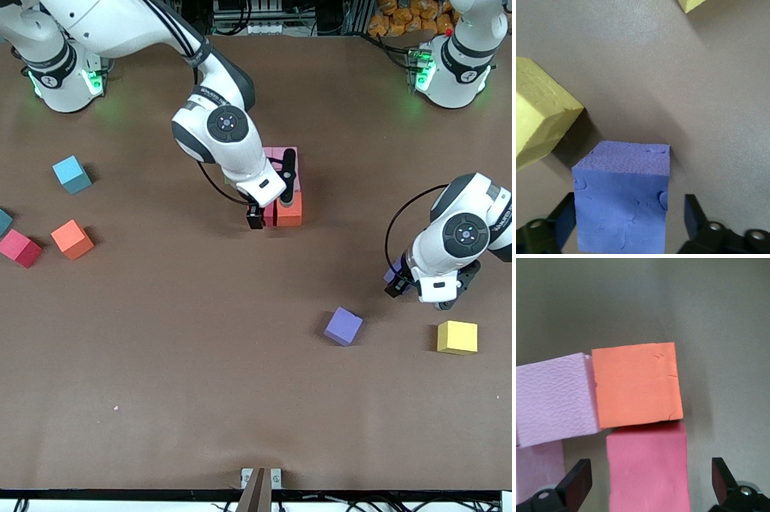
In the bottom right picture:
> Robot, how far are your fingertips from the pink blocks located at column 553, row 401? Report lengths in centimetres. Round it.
9
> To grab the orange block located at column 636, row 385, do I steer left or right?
left
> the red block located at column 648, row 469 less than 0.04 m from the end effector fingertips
yes
